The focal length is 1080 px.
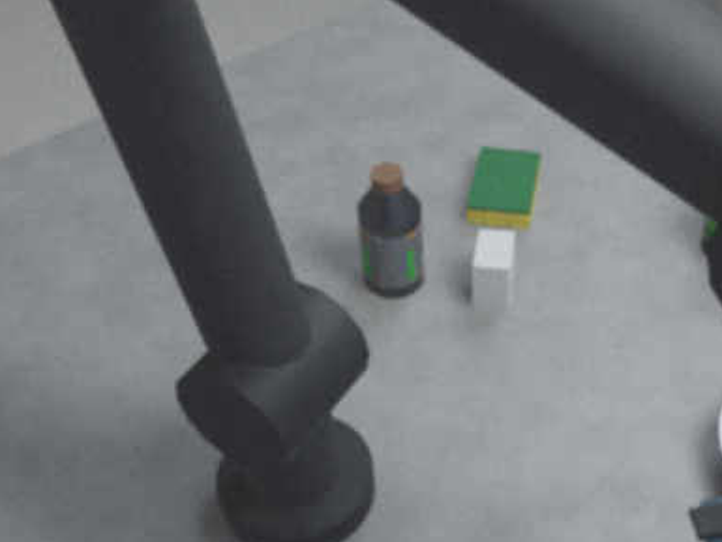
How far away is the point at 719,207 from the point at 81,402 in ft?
2.258

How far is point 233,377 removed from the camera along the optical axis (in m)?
0.736

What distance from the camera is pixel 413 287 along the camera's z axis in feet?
3.469

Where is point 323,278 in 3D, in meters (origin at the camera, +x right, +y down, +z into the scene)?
(-0.036, 0.008, 1.088)

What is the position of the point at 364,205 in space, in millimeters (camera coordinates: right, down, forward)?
(4, -60, 1007)

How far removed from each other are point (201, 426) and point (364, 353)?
128 millimetres

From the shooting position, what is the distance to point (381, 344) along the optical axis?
101.7 centimetres

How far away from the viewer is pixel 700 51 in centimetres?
43.5

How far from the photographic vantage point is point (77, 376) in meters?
1.017

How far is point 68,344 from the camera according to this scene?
104.7 centimetres

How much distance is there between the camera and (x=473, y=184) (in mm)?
1139

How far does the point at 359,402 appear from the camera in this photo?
967 mm

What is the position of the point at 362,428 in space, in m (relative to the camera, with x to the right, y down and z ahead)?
(0.002, 0.138, 0.945)

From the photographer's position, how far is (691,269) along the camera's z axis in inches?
41.74
